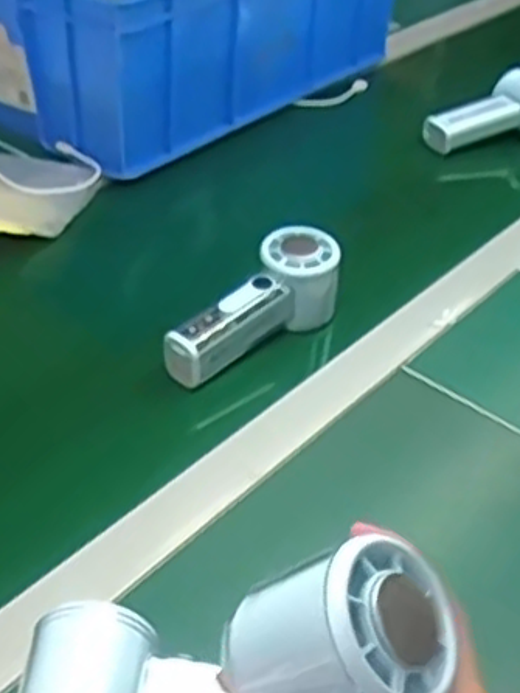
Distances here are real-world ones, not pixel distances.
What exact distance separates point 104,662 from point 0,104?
69.4 cm

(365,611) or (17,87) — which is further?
(17,87)

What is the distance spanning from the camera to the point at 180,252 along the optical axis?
40.06 inches

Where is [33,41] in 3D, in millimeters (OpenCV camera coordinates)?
(-202, -272, 866)

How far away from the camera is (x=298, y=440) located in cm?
65.9

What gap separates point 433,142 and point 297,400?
0.454 metres

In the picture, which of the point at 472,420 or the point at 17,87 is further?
the point at 17,87

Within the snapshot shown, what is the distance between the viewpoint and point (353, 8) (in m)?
1.046

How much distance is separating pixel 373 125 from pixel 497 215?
0.616ft

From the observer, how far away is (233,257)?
1070mm

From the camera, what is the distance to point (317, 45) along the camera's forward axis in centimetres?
104.9

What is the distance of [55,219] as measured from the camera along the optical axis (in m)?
0.788

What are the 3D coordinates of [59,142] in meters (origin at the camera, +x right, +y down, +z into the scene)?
(-0.186, -0.190, 0.900)

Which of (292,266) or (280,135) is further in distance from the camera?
(280,135)

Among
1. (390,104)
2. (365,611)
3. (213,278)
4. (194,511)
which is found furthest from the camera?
(390,104)

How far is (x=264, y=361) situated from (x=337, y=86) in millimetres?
490

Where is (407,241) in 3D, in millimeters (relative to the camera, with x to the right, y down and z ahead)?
(192, -136, 1223)

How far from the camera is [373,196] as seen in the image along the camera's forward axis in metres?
1.195

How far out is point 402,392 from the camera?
0.659 metres

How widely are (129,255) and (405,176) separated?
16.22 inches

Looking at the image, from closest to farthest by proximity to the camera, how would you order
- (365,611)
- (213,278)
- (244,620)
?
1. (365,611)
2. (244,620)
3. (213,278)

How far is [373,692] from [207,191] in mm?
809

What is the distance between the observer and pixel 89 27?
2.684 feet
